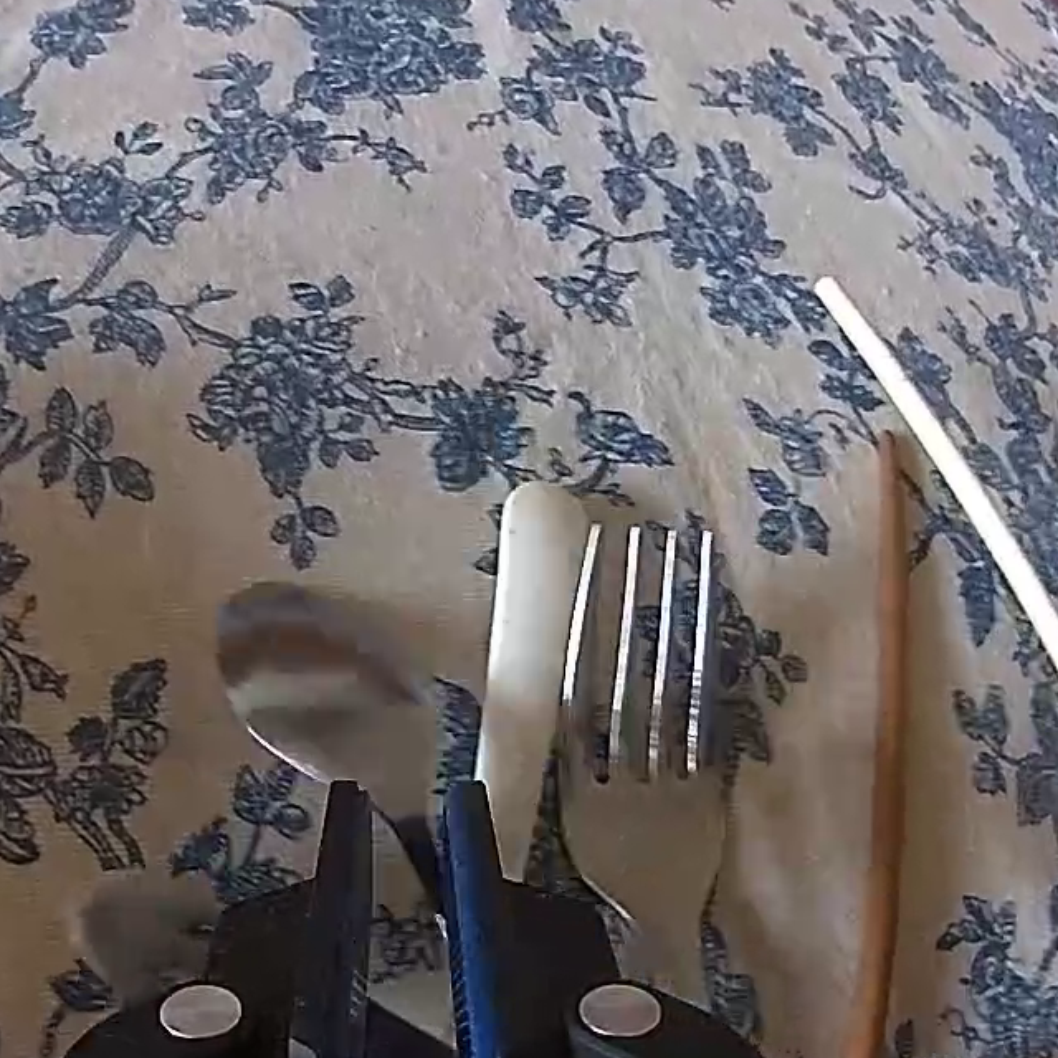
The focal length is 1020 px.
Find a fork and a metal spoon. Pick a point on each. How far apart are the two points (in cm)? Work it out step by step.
Fork: pixel (643, 791), depth ≈ 15.1 cm
Metal spoon: pixel (313, 671), depth ≈ 15.3 cm
Offset across the image ≈ 5.4 cm
Depth offset = 15.3 − 15.1 = 0.2 cm
Distance = √(offset across the image² + depth offset²) = √(5.4² + 0.2²) = 5.4 cm
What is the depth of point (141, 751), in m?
0.14
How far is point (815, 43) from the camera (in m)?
0.28
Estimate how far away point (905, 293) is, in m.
0.22
